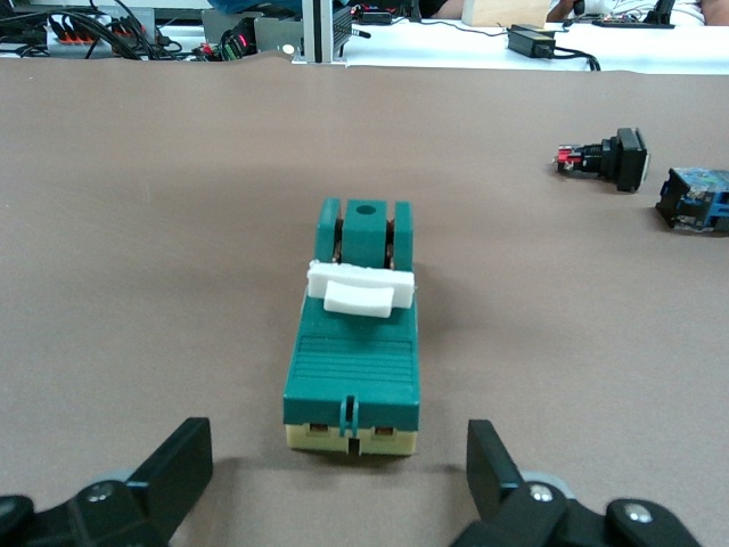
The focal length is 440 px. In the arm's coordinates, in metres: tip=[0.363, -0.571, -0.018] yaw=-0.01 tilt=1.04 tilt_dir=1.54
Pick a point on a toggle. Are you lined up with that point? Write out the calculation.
Toggle: pixel (361, 290)
Going straight down, the gripper lands at: (340, 445)
Offset right in the image ~ 0.008 m
Offset up in the image ~ 0.027 m
Image right, in the arm's axes = (cos(yaw), sin(yaw)) = (cos(-0.01), sin(-0.01)) = (1.000, -0.010)
Image up, in the arm's axes = (-sin(yaw), cos(yaw)) = (0.010, 1.000)
Move = offset right * image right + offset up * image up = 0.008 * (1.000, -0.010) + 0.027 * (0.010, 1.000) = (0.008, 0.027) m
Goal = tip + move = (0.363, -0.571) + (0.008, 0.027) = (0.371, -0.544) m
Length of the move = sqrt(0.008**2 + 0.027**2) = 0.028 m
Lined up (within 0.02 m)? 0.028 >= 0.02, so no
